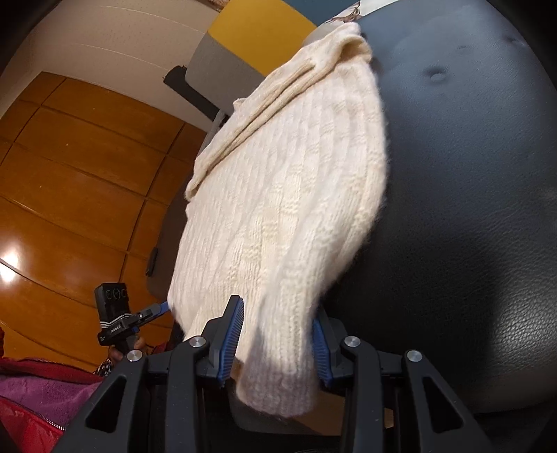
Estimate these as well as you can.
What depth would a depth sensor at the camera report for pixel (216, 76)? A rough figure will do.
87 centimeters
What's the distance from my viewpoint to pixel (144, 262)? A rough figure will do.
116 centimeters
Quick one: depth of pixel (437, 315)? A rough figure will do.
7 centimeters
